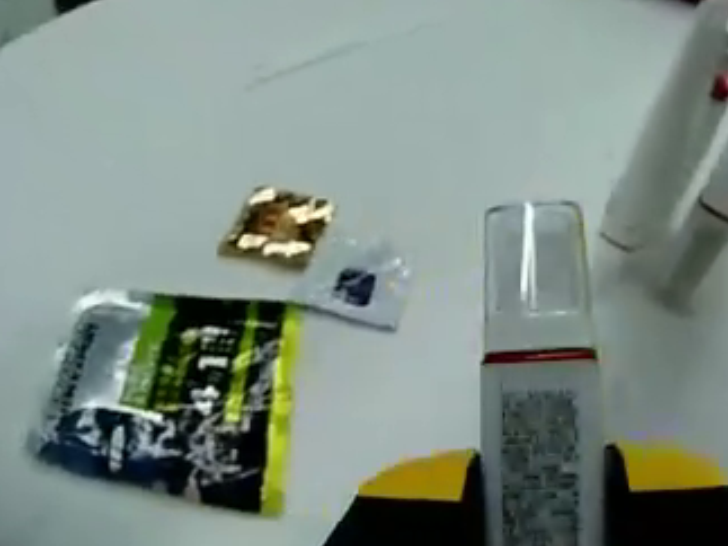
**Point (429, 438) and point (327, 233): distance (mm)? Roughly is fine. Format: JSON**
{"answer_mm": 147}

**Next, the distance between point (481, 474) and point (316, 316). In mm, please. Roughly is fine. Format: JSON**
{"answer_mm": 179}

**what is distance of point (433, 443) to the camera
In mm, please. Roughly is fine. Format: JSON**
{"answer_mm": 219}

**is point (481, 474) closer than 48 mm to the camera
Format: JSON**
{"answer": false}

**distance point (433, 443) and point (377, 298)
In mm, please. Roughly is fine. Format: JSON**
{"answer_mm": 90}

**How far into the scene is point (316, 316), counting from the camera (mm)? Roughly is fine. Format: JSON**
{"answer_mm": 270}

**What's the depth of point (429, 438) in this frame (mm)? Roughly is fine. Format: JSON**
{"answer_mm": 221}

**From this vantage point, how far off is point (327, 233) (mm)? Roughly is fine. Format: JSON**
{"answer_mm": 310}

